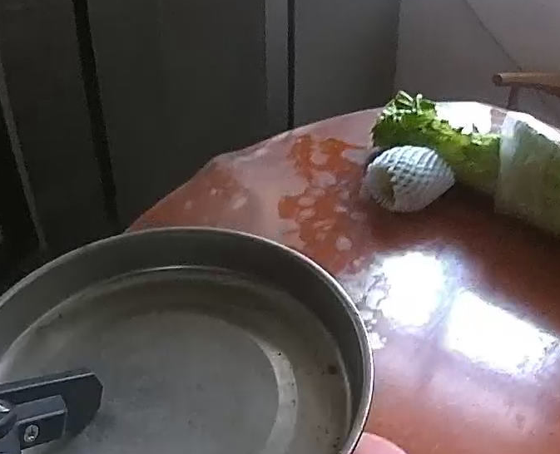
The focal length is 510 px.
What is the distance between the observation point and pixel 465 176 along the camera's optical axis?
411mm

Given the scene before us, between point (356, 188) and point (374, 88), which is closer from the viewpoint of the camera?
point (356, 188)

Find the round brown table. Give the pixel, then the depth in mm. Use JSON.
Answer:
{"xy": [514, 403], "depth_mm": 249}

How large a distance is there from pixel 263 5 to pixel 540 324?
2.258 ft

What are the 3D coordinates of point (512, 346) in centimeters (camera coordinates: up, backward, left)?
(-6.7, -28.7, -14.4)

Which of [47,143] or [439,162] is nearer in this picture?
[439,162]

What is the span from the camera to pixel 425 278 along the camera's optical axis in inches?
13.42

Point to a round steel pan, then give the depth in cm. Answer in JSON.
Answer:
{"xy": [197, 403], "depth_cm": 15.6}

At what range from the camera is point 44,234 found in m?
1.626

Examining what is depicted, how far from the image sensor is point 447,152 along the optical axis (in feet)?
1.359

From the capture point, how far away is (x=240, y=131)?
0.962 metres

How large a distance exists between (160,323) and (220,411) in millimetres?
47

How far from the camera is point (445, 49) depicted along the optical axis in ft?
4.243

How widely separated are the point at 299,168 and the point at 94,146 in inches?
35.61

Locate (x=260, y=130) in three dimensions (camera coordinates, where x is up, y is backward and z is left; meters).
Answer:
(0.179, -0.933, 0.033)

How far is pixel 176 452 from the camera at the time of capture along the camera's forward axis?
0.141 meters

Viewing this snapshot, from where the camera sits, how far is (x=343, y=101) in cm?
115.6

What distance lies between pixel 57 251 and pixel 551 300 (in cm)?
160.4

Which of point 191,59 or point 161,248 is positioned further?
point 191,59
